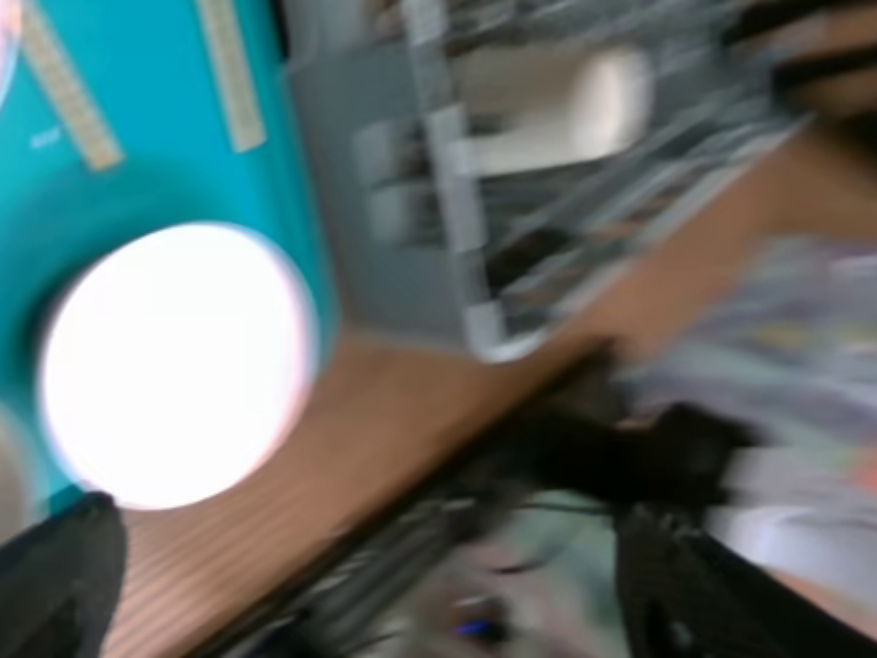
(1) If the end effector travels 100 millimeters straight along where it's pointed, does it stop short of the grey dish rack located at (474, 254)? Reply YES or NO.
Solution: YES.
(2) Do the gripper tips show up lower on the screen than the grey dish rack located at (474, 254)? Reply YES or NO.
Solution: YES.
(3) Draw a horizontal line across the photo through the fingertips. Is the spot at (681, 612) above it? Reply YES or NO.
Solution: NO.
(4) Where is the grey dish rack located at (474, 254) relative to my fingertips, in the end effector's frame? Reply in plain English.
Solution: The gripper should go 48 millimeters right, 48 millimeters down and 217 millimeters forward.
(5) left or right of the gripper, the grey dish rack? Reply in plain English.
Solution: Looks like right.
